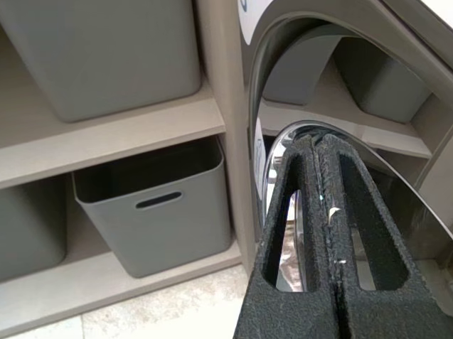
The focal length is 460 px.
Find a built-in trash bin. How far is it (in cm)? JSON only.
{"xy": [151, 195], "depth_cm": 79.3}
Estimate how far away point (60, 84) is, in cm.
65.9
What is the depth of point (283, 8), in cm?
28.5
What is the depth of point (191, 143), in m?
0.992
